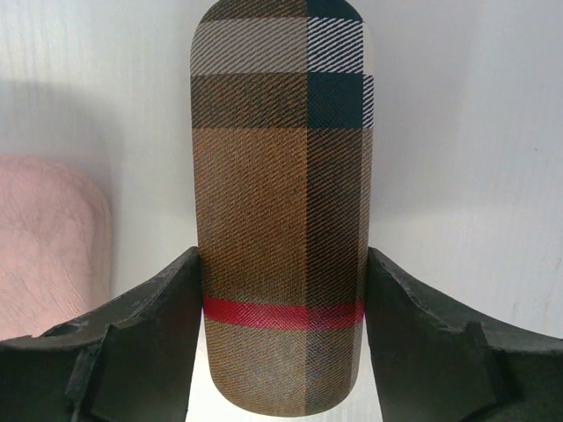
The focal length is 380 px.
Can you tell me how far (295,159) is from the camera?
115 mm

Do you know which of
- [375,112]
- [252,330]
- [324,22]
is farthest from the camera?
[375,112]

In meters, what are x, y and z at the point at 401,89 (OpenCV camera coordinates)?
(0.050, -0.050, 0.155)

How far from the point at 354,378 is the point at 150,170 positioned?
11.8cm

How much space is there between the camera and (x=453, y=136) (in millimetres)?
159

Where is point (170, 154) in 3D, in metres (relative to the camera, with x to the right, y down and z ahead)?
(-0.046, -0.024, 0.159)

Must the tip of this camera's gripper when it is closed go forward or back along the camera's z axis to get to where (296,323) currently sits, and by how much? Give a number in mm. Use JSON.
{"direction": "back", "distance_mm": 22}

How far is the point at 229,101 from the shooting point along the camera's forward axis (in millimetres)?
115

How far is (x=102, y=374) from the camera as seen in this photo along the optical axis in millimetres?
63

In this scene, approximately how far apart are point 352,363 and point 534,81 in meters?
0.138

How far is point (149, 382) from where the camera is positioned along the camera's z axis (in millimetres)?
84

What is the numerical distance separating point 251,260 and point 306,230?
21mm

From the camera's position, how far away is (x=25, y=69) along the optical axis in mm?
151

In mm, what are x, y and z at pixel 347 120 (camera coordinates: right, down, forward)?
(20, -28, 116)

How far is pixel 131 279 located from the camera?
17.1 centimetres

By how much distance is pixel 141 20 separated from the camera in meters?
0.147

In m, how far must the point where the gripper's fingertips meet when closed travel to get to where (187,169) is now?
0.055

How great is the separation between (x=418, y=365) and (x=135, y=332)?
0.062 m

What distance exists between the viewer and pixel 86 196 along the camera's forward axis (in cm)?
14.4

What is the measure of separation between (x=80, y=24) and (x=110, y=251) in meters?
0.092

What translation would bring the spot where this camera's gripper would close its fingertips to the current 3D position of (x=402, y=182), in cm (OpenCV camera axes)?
(5.1, -3.0, 1.4)

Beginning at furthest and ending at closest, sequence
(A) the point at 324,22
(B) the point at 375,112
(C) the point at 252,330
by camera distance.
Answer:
(B) the point at 375,112 > (C) the point at 252,330 > (A) the point at 324,22

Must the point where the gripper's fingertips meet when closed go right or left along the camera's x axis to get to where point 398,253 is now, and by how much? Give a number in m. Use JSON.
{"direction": "right", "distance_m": 0.052}

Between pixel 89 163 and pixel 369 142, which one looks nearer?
pixel 369 142

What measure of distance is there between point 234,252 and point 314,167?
0.127ft

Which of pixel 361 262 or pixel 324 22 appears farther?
pixel 361 262
